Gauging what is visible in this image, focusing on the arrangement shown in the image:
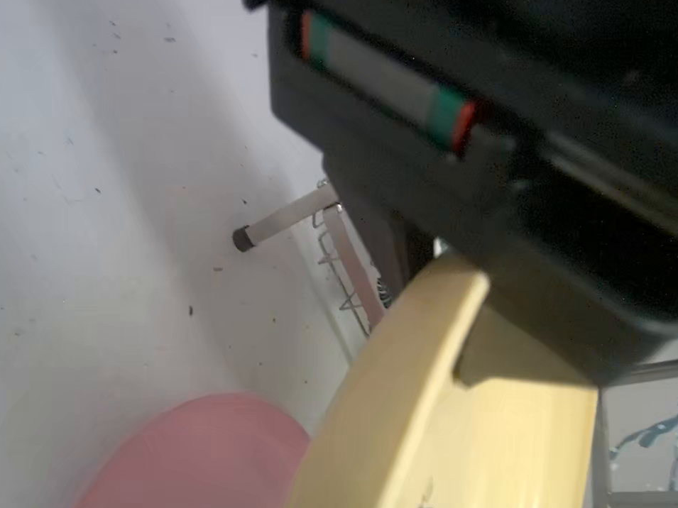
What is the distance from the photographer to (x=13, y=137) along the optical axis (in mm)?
234

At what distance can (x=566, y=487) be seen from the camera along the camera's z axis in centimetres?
19.8

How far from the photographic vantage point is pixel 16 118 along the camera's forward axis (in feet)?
0.778

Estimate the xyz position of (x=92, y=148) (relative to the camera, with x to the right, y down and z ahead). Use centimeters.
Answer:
(-14.0, -5.6, 26.8)

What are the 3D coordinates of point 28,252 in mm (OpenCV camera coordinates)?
(-149, 0, 224)

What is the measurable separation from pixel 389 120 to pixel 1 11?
27.7 centimetres

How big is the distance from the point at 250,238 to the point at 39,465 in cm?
17.8

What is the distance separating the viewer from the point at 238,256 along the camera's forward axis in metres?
0.338

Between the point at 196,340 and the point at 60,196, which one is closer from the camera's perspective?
the point at 60,196

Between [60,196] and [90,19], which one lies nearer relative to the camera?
[60,196]

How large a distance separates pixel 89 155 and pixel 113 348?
0.335ft

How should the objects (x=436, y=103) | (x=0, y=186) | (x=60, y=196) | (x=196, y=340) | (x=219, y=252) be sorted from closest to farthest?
(x=436, y=103), (x=0, y=186), (x=60, y=196), (x=196, y=340), (x=219, y=252)

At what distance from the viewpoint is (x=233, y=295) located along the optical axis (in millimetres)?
325

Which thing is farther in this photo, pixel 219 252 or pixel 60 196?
pixel 219 252

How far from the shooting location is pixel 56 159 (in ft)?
0.816

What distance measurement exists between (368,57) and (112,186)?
248 millimetres

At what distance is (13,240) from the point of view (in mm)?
221

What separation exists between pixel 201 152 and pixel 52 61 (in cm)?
10.2

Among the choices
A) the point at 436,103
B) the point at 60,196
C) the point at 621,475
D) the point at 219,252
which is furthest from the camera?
the point at 621,475

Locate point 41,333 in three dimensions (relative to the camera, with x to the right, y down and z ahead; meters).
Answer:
(-0.140, 0.035, 0.220)

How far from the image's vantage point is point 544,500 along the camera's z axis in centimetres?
18.4

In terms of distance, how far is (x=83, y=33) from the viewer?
283 millimetres

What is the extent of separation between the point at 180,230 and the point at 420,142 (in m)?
0.265
